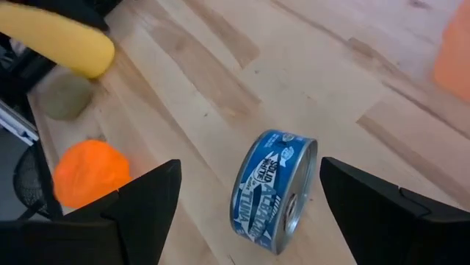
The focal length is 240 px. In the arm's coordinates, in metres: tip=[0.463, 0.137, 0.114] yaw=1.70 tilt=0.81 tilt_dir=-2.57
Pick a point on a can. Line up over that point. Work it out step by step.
Can: pixel (272, 187)
Going straight down, the gripper lands at: (276, 181)
Gap right in the picture ~ -0.002 m
Gap up in the picture ~ -0.003 m
Picture right, in the arm's axes = (cos(yaw), sin(yaw)) = (cos(1.70), sin(1.70)) = (-0.129, 0.992)
Picture up, in the arm's axes = (-sin(yaw), cos(yaw)) = (-0.992, -0.129)
Move = gap right * picture right + gap up * picture up = -0.002 * (-0.129, 0.992) + (-0.003) * (-0.992, -0.129) = (0.003, -0.002) m
New position = tip + move = (0.463, 0.137) + (0.003, -0.002) = (0.466, 0.135) m
Length of the move = sqrt(0.003**2 + (-0.002)**2) = 0.004 m
Lined up already (within 0.02 m)? 0.004 < 0.02, so yes
